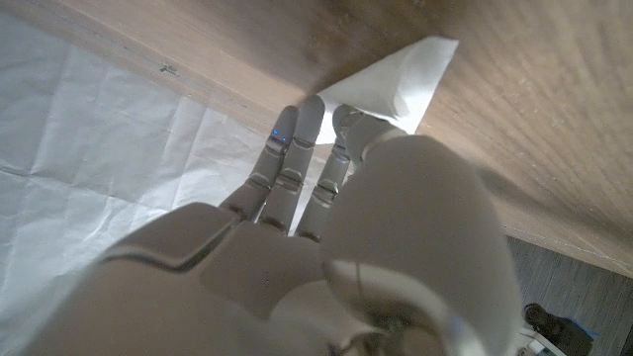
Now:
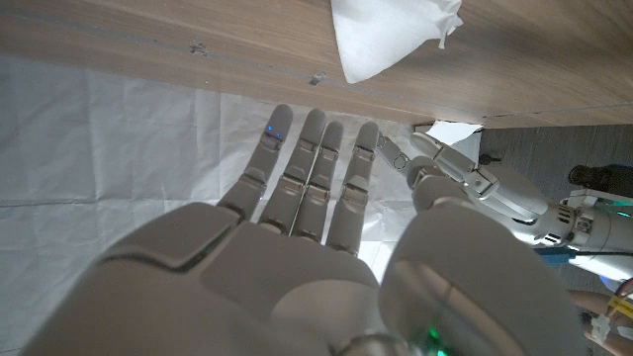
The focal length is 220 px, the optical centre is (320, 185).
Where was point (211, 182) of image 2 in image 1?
[166, 192]
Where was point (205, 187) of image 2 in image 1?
[158, 195]
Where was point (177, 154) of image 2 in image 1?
[140, 153]
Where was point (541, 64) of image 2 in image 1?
[494, 197]
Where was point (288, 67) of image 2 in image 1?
[261, 113]
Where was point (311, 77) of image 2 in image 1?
hidden
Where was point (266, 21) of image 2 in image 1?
[224, 72]
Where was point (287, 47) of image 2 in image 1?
[254, 98]
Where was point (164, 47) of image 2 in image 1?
[137, 56]
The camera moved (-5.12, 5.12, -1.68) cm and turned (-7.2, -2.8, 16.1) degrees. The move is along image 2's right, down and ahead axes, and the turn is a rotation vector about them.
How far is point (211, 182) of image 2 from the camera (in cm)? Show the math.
Match in image 1: (166, 192)
Lens distortion: small
Corrected for the turn = (166, 192) rotated by (7.2, 2.8, -16.1) degrees = (186, 204)
Disparity in x = 186 - 211 = -25 px
Pixels from centre = 186 - 320 = -134 px
Depth = (focal length * move right - pixels from centre * move ahead) / disparity = (220 * (-5.12) - (-134) * (-1.68)) / (-25) = (-1126.4 - 225.12) / (-25) = -1351.52 / (-25) = 54.1 cm
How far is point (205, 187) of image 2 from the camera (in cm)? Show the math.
Match in image 1: (158, 195)
Lens distortion: small
Corrected for the turn = (158, 195) rotated by (7.2, 2.8, -16.1) degrees = (180, 209)
Disparity in x = 180 - 205 = -25 px
Pixels from centre = 180 - 320 = -140 px
Depth = (focal length * move right - pixels from centre * move ahead) / disparity = (220 * (-5.12) - (-140) * (-1.68)) / (-25) = (-1126.4 - 235.2) / (-25) = -1361.6 / (-25) = 54.5 cm
